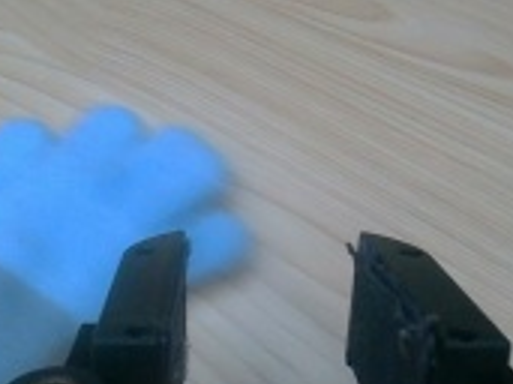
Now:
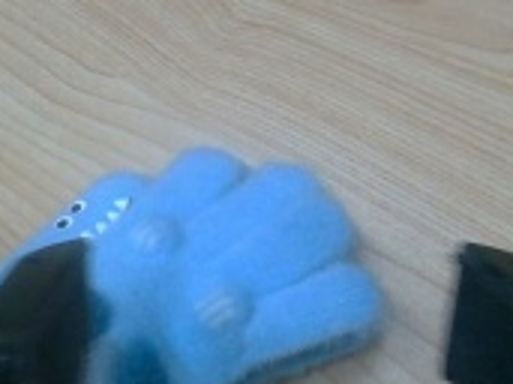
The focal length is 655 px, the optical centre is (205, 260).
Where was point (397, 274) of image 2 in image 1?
[267, 208]
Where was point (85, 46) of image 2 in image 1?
out of view
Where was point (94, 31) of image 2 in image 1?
out of view
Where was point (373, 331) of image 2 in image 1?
[245, 257]
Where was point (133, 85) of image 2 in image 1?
[20, 38]
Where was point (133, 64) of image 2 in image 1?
[20, 18]
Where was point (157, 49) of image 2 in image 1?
[44, 5]
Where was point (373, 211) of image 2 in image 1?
[246, 154]
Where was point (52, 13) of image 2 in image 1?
out of view
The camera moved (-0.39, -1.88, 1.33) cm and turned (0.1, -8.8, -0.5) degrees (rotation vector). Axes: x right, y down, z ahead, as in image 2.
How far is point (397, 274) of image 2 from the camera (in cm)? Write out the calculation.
In image 1: (267, 208)
Lens distortion: small
With the camera's turn undone = (267, 208) rotated by (-0.1, 8.8, 0.5) degrees = (371, 209)
Parallax in y = 209 - 274 = -65 px
Pixels from centre = 209 - 260 = -51 px
Depth = (focal length * move down - pixels from centre * move ahead) / parallax = (655 * (-1.88) - (-51) * 1.33) / (-65) = (-1231.4 - (-67.83)) / (-65) = -1163.57 / (-65) = 17.9 cm
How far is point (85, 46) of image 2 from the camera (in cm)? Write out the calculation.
In image 1: out of view, so can't triangulate
Estimated depth: about 24.6 cm
